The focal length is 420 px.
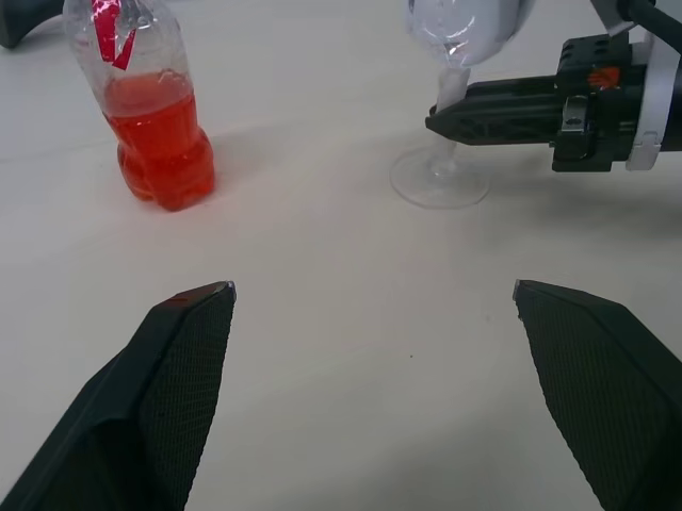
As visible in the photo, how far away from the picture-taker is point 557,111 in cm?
20.7

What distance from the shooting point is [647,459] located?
0.197 feet

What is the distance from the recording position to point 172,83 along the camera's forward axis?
0.744 ft

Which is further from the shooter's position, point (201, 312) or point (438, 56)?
point (438, 56)

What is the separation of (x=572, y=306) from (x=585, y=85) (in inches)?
6.44

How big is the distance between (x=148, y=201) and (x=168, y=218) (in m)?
0.025

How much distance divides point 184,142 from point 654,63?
9.53 inches

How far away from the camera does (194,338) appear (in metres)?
0.076

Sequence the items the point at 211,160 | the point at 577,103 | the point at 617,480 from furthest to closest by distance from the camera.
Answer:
the point at 211,160
the point at 577,103
the point at 617,480

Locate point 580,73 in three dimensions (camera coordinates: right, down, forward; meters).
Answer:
(0.113, -0.086, 0.197)

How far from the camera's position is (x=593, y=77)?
0.195 metres

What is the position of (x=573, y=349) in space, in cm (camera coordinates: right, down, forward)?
(4.4, 1.8, 7.9)

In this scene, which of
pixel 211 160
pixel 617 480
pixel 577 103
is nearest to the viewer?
pixel 617 480

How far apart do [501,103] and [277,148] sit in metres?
0.159

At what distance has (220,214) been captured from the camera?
0.263m

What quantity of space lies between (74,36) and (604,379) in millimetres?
263

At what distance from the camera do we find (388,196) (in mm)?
272

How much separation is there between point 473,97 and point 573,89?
4.9 centimetres

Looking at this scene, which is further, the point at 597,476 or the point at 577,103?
the point at 577,103

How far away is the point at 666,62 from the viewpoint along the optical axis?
0.591 ft

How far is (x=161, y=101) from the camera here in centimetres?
22.9

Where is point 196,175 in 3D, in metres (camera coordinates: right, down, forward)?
(-0.091, -0.052, 0.267)
